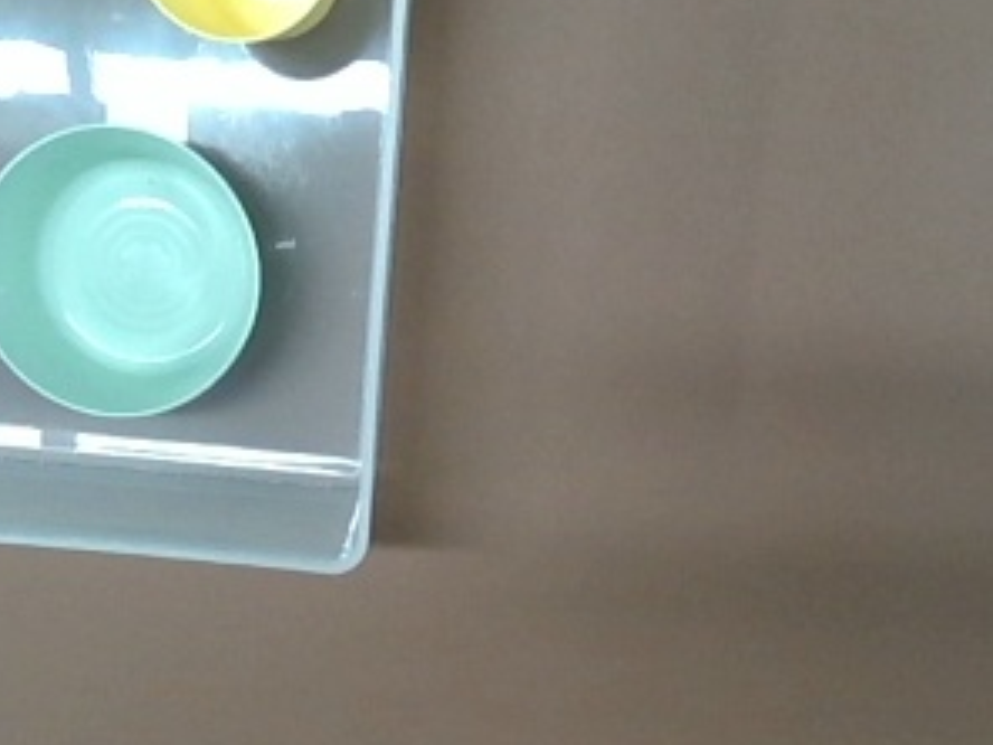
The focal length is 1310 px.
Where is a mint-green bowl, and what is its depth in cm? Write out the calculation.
Position in the image: (115, 260)
Endpoints: (115, 129), (115, 414)
Span in pixels = 414 − 129 = 285 px
Real span ≈ 12.3 cm
Depth = focal length × real span / span in pixels = 1310 × 12.3 / 285 = 56.5 cm
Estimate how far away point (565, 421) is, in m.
0.591
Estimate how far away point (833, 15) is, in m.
0.560
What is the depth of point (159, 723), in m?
0.612
